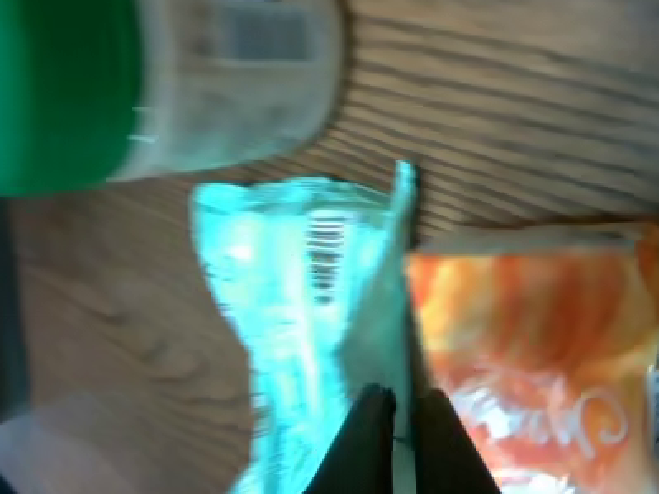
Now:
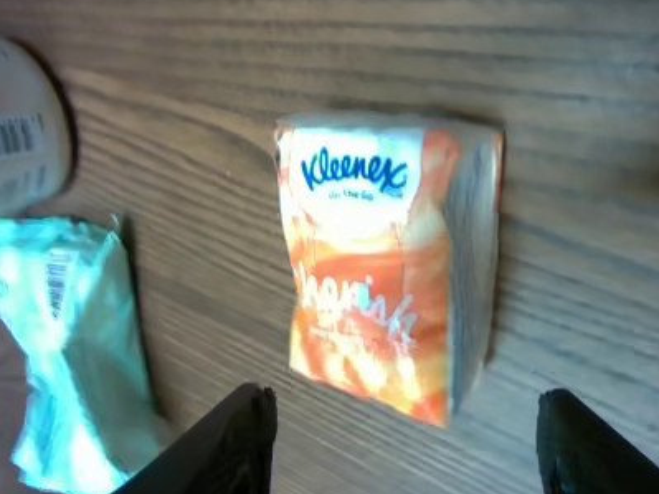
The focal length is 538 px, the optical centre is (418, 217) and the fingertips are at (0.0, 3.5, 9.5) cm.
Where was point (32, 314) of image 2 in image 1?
[272, 305]
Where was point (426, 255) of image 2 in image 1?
out of view
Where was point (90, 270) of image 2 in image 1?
[377, 234]
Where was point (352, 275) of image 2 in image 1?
out of view
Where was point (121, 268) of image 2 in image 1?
[406, 238]
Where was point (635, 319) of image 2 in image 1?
out of view
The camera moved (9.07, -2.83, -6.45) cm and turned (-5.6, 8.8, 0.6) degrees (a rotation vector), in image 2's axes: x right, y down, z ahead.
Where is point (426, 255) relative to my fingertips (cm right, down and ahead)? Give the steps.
Same point in image 1: out of view, so can't triangulate
Depth: about 12.1 cm
Right of the camera = (x - centre x) * depth / focal length = (426 - 418) * 12.1 / 538 = 0.2 cm
Down from the camera = (y - centre y) * depth / focal length = (255 - 217) * 12.1 / 538 = 0.9 cm
Offset = (right, down, depth) - fingertips = (0.2, 0.9, 12.1) - (0.0, 3.5, 9.5) = (0.2, -2.6, 2.6) cm
Between the fingers? no
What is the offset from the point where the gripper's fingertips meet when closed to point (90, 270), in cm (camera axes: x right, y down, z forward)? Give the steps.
Same point in image 1: (377, 234)
Lens distortion: small
With the camera's turn undone = (377, 234) rotated by (5.6, -8.8, -0.6) degrees = (292, 182)
Disparity in x = 292 - 90 = 202 px
Pixels from centre = 292 - 418 = -126 px
Depth = (focal length * move right - pixels from centre * move ahead) / disparity = (538 * 9.07 - (-126) * (-6.45)) / 202 = (4879.66 - 812.7) / 202 = 4066.96 / 202 = 20.1 cm
Right of the camera = (x - centre x) * depth / focal length = (90 - 418) * 20.1 / 538 = -12.3 cm
Down from the camera = (y - centre y) * depth / focal length = (270 - 217) * 20.1 / 538 = 2.0 cm
Offset = (right, down, depth) - fingertips = (-12.3, 2.0, 20.1) - (0.0, 3.5, 9.5) = (-12.3, -1.5, 10.6) cm
Between the fingers? no
